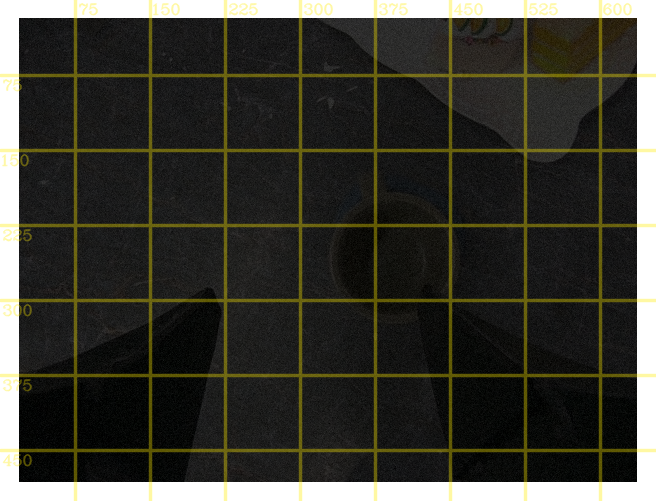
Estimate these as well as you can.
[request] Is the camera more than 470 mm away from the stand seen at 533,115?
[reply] no
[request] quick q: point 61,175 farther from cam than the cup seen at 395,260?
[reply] yes
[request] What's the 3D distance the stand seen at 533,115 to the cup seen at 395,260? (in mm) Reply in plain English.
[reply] I get 122 mm.
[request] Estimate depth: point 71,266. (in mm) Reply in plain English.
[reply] Depth: 299 mm.
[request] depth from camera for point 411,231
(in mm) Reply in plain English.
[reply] Roughly 259 mm.
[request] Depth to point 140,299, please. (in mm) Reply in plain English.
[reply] About 290 mm.
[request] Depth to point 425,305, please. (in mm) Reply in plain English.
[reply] 142 mm.
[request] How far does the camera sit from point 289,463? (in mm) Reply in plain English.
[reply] About 267 mm from the camera.
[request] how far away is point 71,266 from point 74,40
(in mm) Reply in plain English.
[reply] It comes to 174 mm.
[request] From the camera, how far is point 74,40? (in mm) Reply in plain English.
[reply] Roughly 315 mm.
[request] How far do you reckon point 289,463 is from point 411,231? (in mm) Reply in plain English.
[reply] Somewhere around 167 mm.
